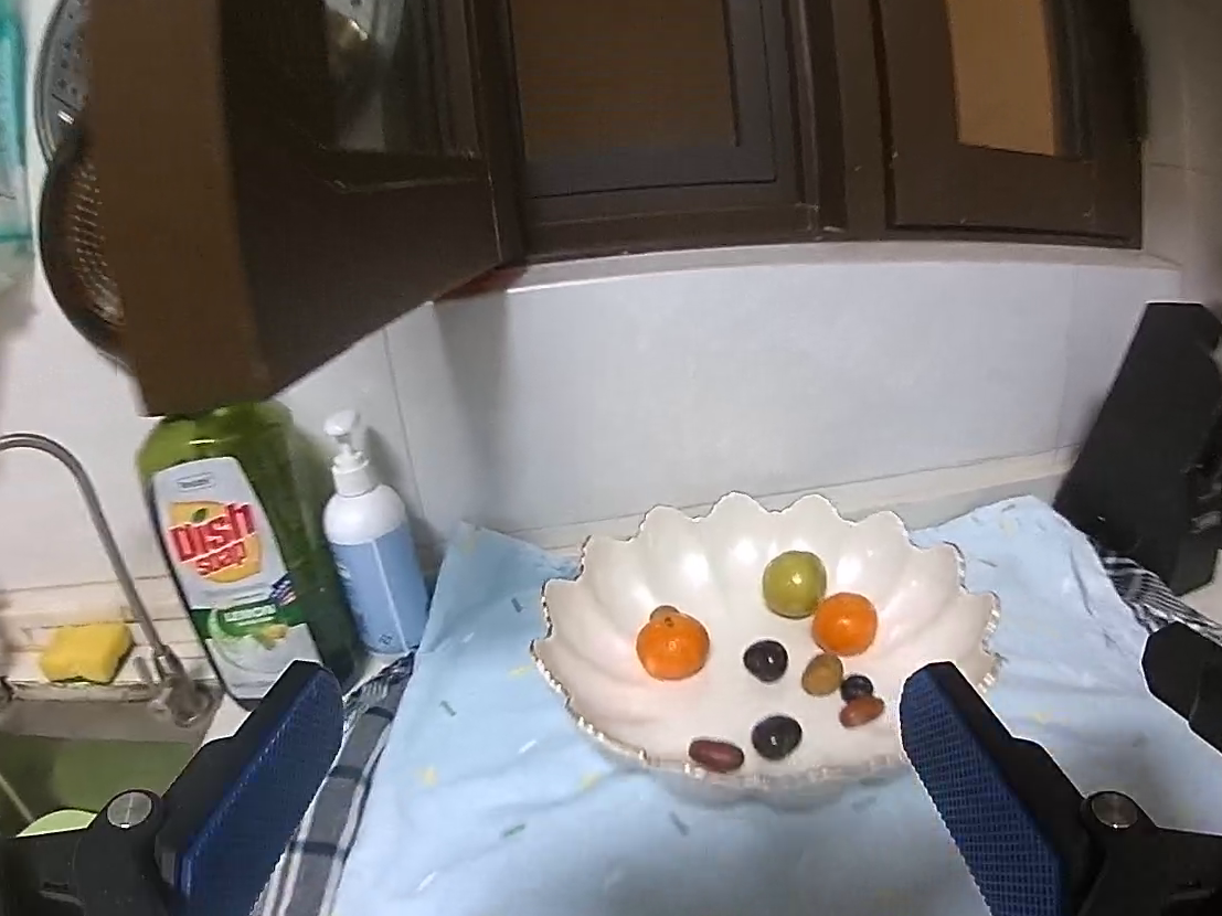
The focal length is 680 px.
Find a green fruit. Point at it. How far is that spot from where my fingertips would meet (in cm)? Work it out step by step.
Where the fingertips would meet: at (619, 649), depth ≈ 13.1 cm
Green fruit: at (793, 582), depth ≈ 46.4 cm
Ahead = object depth - fingertip depth = 46.4 - 13.1 = 33.3 cm
Right of the fingertips ≈ 12.2 cm
Down from the fingertips ≈ 4.2 cm
Straight-line distance = √(ahead² + right² + down²) = √(33.3² + 12.2² + 4.2²) = 35.7 cm
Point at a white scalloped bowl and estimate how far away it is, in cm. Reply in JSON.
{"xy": [917, 563], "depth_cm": 44.8}
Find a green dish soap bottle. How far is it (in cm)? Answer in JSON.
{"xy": [244, 541], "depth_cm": 37.8}
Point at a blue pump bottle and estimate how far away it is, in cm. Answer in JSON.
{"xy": [371, 541], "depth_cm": 43.5}
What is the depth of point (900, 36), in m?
0.466
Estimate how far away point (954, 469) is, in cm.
57.2
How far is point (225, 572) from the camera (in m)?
0.380
